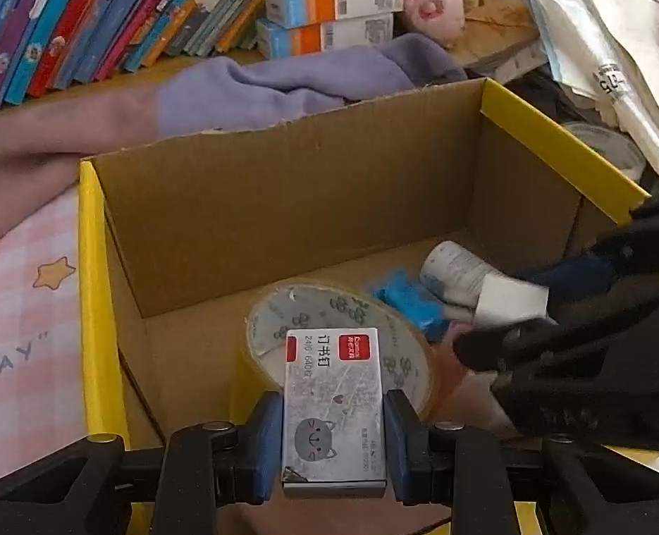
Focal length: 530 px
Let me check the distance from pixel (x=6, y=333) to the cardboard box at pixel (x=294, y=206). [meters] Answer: Between pixel (x=6, y=333) and the cardboard box at pixel (x=294, y=206), the distance is 0.214 metres.
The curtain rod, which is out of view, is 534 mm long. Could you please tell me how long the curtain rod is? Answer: The curtain rod is 534 mm long.
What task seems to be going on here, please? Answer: A gripper seems to be picking up a small box with a cat face on it from a carton, or placing it inside.
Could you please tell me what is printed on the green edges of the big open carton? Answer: The edges of the open carton are actually yellow, not green, and no printing is visible on them.
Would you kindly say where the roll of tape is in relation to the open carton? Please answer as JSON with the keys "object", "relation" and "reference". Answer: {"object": "roll of tape", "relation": "in", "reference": "open carton"}
